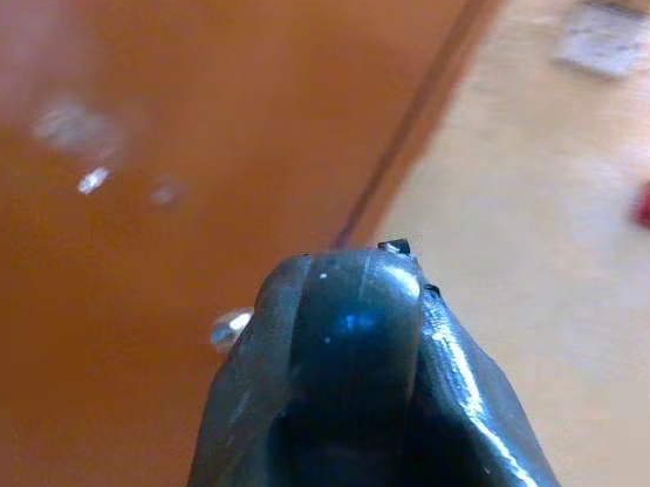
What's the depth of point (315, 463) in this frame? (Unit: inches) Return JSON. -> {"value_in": 2.3}
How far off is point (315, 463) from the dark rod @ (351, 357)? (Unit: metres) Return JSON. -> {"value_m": 0.015}
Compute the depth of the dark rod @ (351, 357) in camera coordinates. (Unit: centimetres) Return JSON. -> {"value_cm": 5.5}
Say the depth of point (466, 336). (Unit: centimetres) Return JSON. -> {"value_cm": 7.0}
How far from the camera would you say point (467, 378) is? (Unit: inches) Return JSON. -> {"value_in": 2.5}
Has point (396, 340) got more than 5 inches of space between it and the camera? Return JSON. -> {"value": false}
